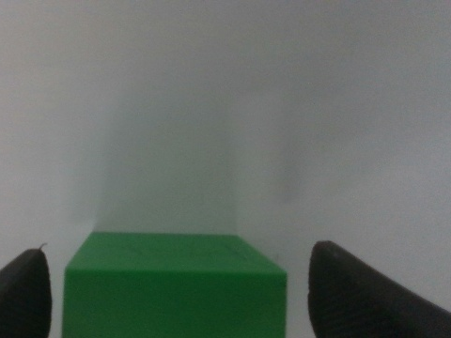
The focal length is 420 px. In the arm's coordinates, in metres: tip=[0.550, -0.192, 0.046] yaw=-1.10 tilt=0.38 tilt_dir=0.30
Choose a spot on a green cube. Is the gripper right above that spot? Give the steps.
Green cube: at (157, 285)
Spot straight below the gripper: (182, 273)
Error right in the picture ≈ -0.007 m
Error up in the picture ≈ 0.000 m
Picture right, in the arm's axes = (cos(yaw), sin(yaw)) = (cos(-1.10), sin(-1.10)) = (0.454, -0.891)
Picture up, in the arm's axes = (-sin(yaw), cos(yaw)) = (0.891, 0.454)
Move = error right × picture right + error up × picture up = -0.007 × (0.454, -0.891) + 0.000 × (0.891, 0.454) = (-0.003, 0.006) m
New position = tip + move = (0.550, -0.192) + (-0.003, 0.006) = (0.547, -0.186) m
Length of the move = √((-0.003)² + 0.006²) = 0.007 m
Lined up (within 0.02 m)? 0.007 < 0.02, so yes
